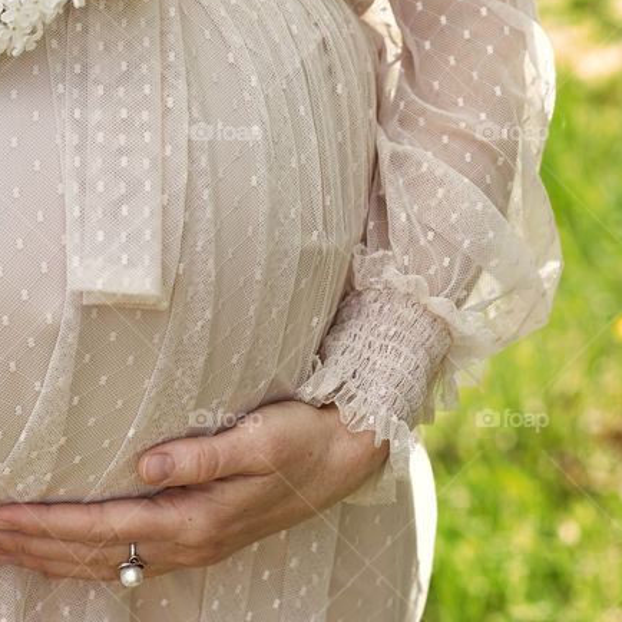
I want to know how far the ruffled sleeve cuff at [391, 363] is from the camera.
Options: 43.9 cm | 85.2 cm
85.2 cm
